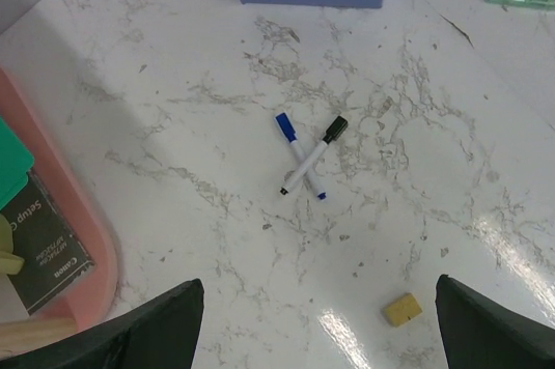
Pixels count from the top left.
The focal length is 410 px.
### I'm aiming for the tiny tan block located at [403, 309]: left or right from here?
Right.

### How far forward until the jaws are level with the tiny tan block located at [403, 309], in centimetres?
12.2cm.

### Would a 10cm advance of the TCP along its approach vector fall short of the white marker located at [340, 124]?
Yes.

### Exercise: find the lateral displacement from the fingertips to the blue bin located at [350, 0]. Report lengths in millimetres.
33mm right.

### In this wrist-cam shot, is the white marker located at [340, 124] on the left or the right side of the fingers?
Right.

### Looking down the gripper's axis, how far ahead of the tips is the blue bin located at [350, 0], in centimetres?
40.2cm.

